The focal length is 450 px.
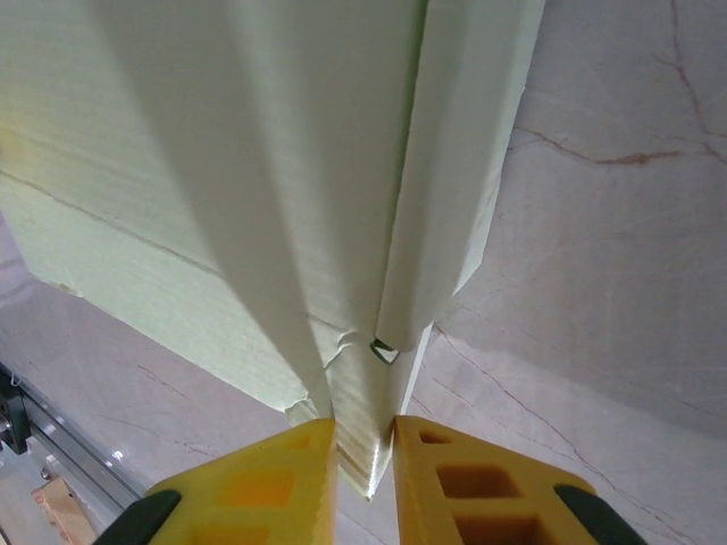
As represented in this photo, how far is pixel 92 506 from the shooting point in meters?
0.317

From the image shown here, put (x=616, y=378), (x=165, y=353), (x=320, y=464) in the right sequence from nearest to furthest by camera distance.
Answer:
(x=320, y=464) → (x=616, y=378) → (x=165, y=353)

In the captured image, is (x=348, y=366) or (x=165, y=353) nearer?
(x=348, y=366)

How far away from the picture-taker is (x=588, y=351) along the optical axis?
96 mm

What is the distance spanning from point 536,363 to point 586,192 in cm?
4.1

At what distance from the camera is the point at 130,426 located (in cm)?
23.8

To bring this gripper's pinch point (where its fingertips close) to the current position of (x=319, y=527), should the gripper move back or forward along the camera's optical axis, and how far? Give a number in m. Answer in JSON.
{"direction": "back", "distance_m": 0.032}

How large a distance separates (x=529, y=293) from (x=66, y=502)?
36.7cm

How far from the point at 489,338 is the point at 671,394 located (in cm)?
3.8

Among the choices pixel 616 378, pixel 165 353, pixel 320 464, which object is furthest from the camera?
pixel 165 353

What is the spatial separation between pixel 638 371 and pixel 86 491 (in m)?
0.360

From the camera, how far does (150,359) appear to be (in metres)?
0.201

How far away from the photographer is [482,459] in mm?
71

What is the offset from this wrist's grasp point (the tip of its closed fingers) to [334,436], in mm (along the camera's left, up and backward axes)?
(6, 5, 10)

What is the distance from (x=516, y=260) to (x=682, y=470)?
0.056 metres

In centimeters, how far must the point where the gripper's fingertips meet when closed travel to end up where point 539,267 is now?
5.2

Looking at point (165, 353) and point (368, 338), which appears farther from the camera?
point (165, 353)

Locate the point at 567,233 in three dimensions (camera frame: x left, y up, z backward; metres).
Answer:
(-0.043, 0.008, -0.091)

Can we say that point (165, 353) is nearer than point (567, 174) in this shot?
No

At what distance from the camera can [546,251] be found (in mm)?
94

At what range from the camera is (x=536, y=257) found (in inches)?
3.76

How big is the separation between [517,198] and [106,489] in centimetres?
32.4

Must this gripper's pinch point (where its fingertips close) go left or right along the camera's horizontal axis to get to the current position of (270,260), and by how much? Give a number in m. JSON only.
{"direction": "left", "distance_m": 0.018}

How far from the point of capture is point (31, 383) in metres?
0.303

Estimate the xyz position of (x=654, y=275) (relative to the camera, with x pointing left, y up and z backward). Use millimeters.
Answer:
(-57, 0, -85)

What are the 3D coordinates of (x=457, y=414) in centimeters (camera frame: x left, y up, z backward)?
(-2.7, -3.8, -12.0)

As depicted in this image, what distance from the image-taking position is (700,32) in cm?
7.0
